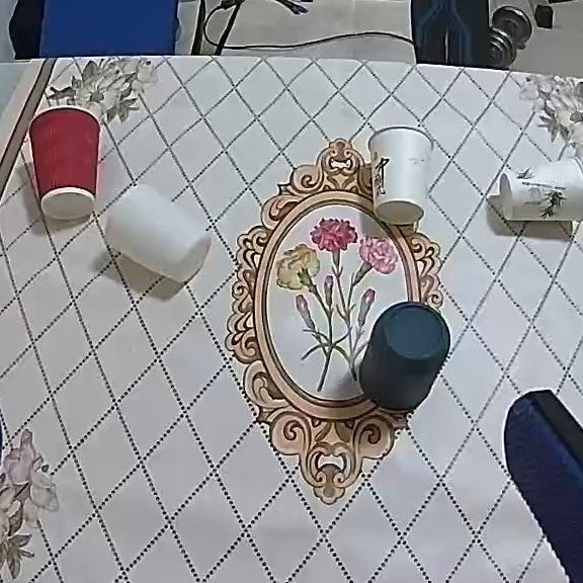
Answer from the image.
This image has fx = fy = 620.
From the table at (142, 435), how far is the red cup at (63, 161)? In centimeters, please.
30.7 cm
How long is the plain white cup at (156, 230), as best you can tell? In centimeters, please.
11.2 cm
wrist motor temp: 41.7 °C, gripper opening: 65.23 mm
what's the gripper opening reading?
The gripper opening reads 65.23 mm.
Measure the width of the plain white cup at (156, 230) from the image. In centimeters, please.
7.5 cm
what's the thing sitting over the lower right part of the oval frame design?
It's a dark blue-grey cup.
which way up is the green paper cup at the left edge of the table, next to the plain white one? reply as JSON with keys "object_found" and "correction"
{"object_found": false, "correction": "the paper cup beside the plain white one on the left is red, not green"}
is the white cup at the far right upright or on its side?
on its side
